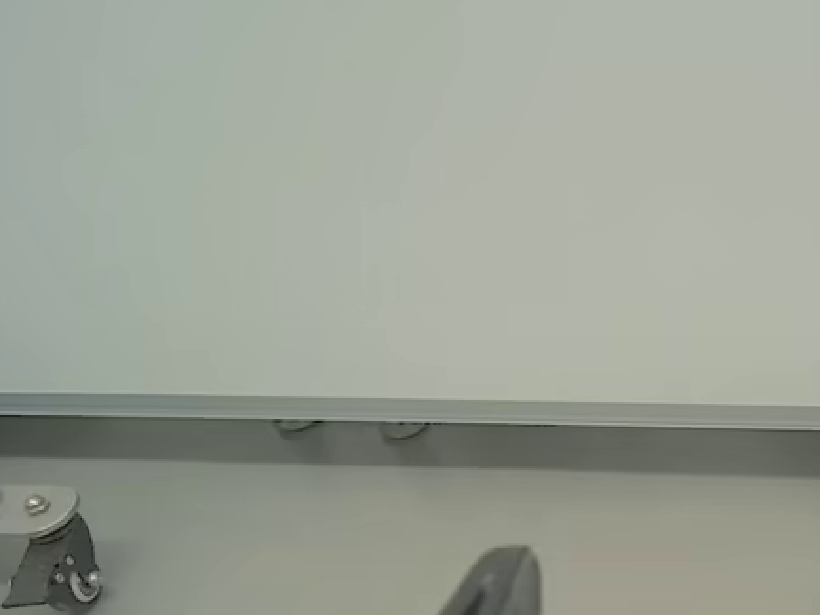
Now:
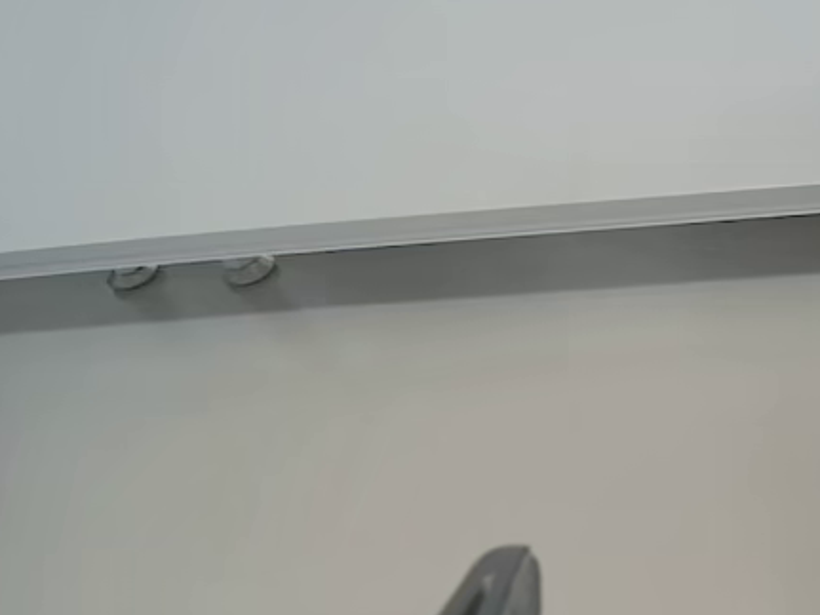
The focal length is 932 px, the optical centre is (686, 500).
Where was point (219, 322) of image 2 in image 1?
[370, 473]
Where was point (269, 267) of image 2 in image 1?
[421, 427]
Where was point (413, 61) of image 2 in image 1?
[591, 277]
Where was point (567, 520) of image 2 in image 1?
out of view
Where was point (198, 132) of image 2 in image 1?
[390, 316]
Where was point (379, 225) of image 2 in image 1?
[534, 407]
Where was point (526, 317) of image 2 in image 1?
[653, 498]
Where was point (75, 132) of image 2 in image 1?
[282, 305]
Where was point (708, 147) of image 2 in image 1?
out of view
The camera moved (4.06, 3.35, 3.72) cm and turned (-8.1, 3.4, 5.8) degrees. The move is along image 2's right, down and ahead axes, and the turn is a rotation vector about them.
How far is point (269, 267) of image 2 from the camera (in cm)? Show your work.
Match in image 1: (421, 427)
Lens distortion: small
Without the rotation = (421, 427) rotated by (8.1, -3.4, -5.8) degrees = (341, 321)
Shift in x = 341 - 269 = 72 px
Pixels from centre = 341 - 686 = -345 px
Depth = (focal length * move right - pixels from centre * move ahead) / shift = (932 * 4.06 - (-345) * 3.72) / 72 = (3783.92 - (-1283.4)) / 72 = 5067.32 / 72 = 70.4 cm
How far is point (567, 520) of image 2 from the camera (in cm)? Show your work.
Match in image 1: out of view, so can't triangulate
Estimated depth: about 52.3 cm
